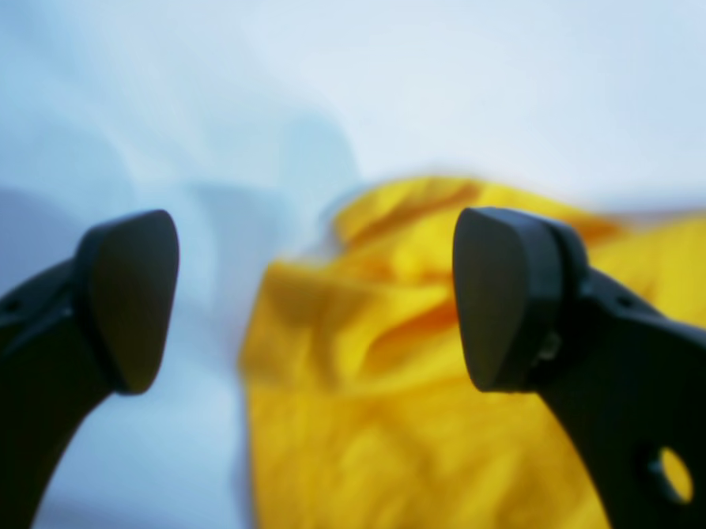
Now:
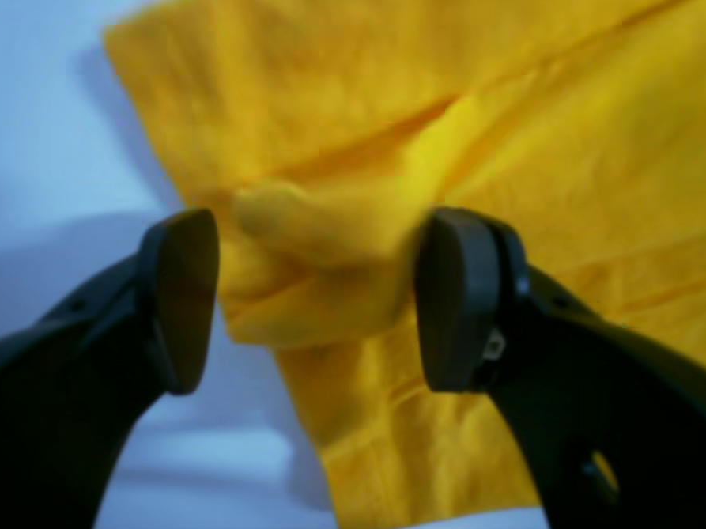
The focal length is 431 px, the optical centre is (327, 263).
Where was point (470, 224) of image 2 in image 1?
on the gripper
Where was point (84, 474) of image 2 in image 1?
on the gripper
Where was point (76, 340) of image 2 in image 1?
on the gripper
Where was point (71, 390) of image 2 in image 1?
on the gripper
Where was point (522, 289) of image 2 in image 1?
on the gripper
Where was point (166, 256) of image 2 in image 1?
on the gripper
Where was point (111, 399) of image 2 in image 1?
on the gripper
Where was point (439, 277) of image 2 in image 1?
on the gripper
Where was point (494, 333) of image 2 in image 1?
on the gripper
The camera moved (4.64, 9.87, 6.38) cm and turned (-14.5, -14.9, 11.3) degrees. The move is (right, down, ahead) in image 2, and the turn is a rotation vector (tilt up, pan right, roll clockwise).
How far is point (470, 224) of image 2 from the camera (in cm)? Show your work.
Match in image 1: it moves with the camera, so can't triangulate
Depth by eye ~ 8.6 cm
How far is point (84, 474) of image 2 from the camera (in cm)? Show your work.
Match in image 1: it moves with the camera, so can't triangulate
Depth by eye ~ 7.4 cm
